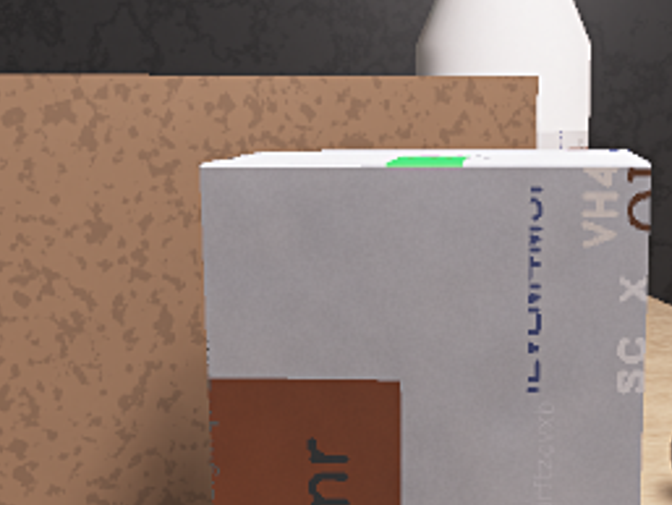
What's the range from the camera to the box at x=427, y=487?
27.7 centimetres

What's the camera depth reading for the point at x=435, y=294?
27.2 centimetres

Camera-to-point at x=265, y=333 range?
27.8 centimetres

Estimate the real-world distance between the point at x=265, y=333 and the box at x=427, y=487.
4.7 centimetres

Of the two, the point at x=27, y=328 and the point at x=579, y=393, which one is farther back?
The point at x=27, y=328

